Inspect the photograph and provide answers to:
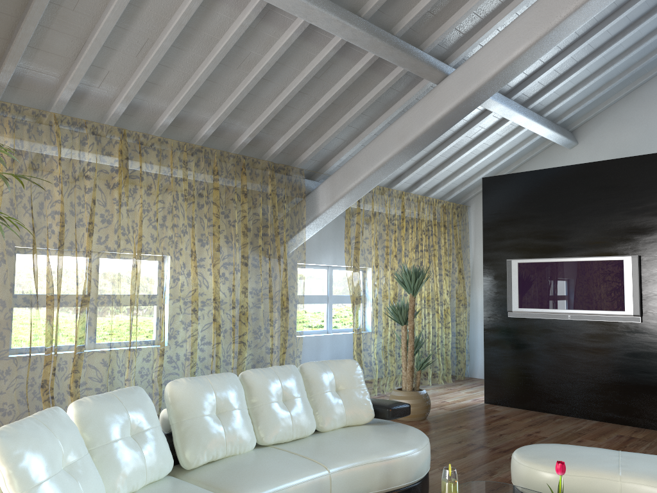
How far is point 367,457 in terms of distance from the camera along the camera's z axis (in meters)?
3.06

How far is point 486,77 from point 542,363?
306cm

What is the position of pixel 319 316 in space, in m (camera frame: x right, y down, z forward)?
(-0.12, 0.94, 7.69)

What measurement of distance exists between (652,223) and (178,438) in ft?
15.7

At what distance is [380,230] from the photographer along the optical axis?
1367 centimetres

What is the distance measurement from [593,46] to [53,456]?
20.6 feet

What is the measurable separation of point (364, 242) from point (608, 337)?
7.75 metres

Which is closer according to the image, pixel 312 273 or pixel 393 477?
pixel 393 477

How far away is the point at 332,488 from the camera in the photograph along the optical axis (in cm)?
285

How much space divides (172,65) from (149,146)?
19.4 ft

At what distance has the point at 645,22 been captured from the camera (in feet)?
19.3

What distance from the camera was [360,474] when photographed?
2.99m

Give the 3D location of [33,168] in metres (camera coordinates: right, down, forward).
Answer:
(-4.90, -1.30, 9.45)

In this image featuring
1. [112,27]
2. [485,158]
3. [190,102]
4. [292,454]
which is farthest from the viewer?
[485,158]

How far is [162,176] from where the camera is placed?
10.2 m

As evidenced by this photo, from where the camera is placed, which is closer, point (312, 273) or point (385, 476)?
point (385, 476)

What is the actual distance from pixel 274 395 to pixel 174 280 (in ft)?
23.0

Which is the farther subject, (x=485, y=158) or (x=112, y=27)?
(x=485, y=158)

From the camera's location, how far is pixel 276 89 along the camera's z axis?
5.06m

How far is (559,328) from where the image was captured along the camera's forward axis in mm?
5956

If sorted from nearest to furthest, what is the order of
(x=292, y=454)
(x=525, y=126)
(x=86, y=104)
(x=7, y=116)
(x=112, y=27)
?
(x=292, y=454)
(x=112, y=27)
(x=86, y=104)
(x=525, y=126)
(x=7, y=116)

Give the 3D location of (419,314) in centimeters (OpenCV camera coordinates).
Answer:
(308, 228, 1915)

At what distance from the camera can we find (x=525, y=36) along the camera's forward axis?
4.71 m
